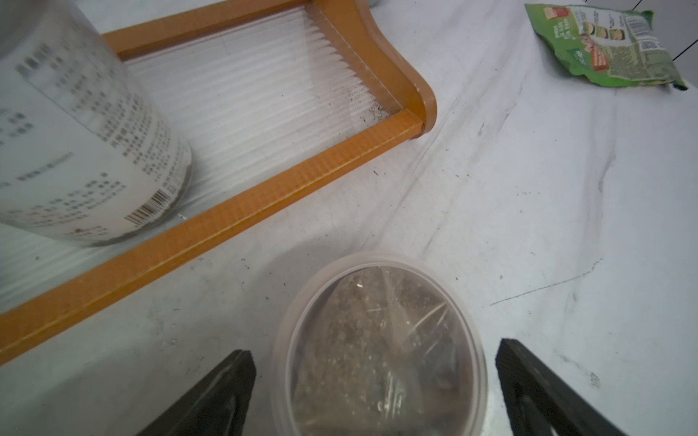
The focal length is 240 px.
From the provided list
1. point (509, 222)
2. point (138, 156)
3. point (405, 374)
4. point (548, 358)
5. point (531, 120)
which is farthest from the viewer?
point (531, 120)

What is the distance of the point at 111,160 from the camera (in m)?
0.10

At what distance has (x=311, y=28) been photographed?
22.0cm

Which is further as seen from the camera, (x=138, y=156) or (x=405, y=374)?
(x=138, y=156)

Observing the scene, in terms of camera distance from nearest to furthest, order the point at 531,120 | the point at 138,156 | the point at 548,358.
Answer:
the point at 138,156, the point at 548,358, the point at 531,120

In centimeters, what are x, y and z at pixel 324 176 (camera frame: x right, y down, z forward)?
(-2.1, -2.4, 14.9)

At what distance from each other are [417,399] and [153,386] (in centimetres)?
13.1

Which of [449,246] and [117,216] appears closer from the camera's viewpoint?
[117,216]

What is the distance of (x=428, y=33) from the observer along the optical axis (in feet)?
0.77

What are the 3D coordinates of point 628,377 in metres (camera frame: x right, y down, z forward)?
(0.161, 0.089, 0.145)

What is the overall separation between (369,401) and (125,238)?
0.483 feet

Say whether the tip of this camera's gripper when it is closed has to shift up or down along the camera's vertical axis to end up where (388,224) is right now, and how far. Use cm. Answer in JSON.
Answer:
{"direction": "up", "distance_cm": 4.7}

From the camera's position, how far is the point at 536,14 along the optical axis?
0.26 meters

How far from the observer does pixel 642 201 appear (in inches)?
7.51

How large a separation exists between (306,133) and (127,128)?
100 millimetres

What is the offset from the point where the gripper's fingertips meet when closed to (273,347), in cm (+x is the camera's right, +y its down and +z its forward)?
(-4.6, 1.5, 3.6)

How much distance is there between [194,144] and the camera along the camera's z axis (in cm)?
16.8

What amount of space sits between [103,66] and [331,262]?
128mm

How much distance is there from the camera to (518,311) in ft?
0.50

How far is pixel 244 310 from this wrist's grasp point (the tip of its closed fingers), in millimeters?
77

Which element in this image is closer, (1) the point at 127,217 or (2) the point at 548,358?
(1) the point at 127,217

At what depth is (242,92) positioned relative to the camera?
0.19 m

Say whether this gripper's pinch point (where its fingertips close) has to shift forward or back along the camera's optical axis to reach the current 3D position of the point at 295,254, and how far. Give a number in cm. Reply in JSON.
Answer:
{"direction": "forward", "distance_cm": 5.6}

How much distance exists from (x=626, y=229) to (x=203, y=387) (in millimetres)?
270

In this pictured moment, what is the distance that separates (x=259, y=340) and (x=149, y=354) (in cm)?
5.5

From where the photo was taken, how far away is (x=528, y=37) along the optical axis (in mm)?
251

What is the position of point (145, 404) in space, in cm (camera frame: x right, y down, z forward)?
(-10.4, 8.5, 11.9)
